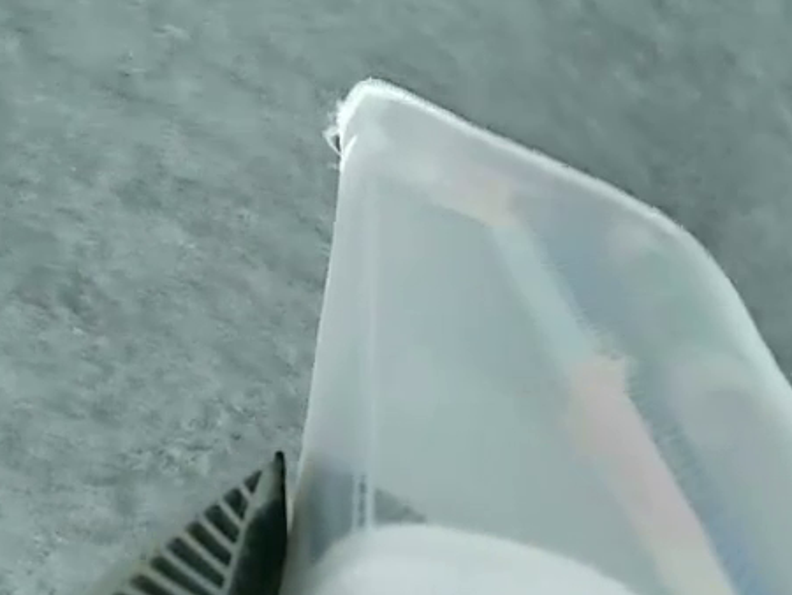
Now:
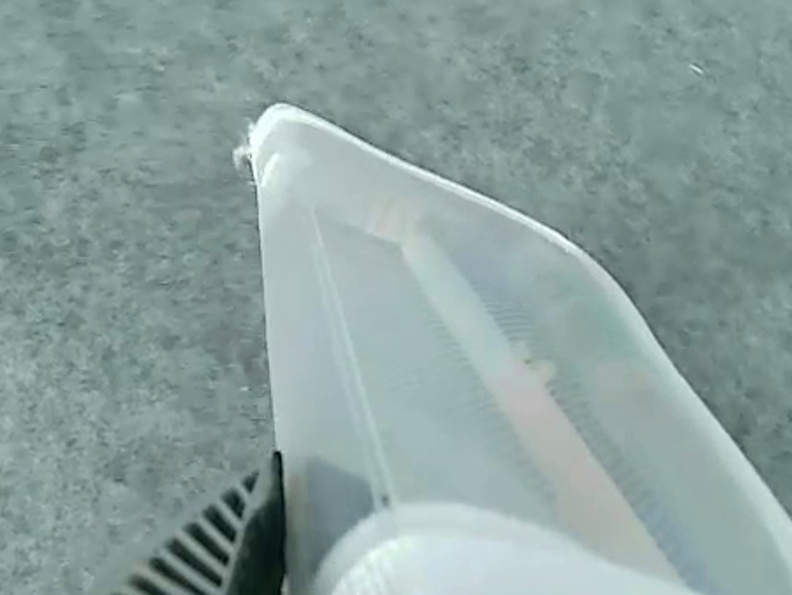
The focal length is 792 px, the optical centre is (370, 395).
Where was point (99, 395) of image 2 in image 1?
out of view
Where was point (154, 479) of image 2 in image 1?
[20, 448]
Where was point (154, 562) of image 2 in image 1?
on the gripper
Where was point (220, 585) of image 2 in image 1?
on the gripper
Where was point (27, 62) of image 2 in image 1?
out of view
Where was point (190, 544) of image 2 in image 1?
on the gripper
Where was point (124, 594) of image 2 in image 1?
on the gripper
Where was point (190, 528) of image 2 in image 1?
on the gripper
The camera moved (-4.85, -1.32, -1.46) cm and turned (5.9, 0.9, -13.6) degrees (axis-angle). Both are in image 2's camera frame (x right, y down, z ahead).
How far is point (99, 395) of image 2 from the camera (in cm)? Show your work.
Match in image 1: out of view, so can't triangulate
Depth ~ 27.2 cm
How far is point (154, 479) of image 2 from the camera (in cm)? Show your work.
Match in image 1: (20, 448)
Lens distortion: small
Corrected for the turn = (20, 448) rotated by (-5.9, -0.9, 13.6) degrees = (-10, 444)
Parallax in x = -10 - 154 = -164 px
Pixels from centre = -10 - 370 = -380 px
Depth = (focal length * move right - pixels from centre * move ahead) / parallax = (792 * (-4.85) - (-380) * (-1.46)) / (-164) = (-3841.2 - 554.8) / (-164) = -4396 / (-164) = 26.8 cm
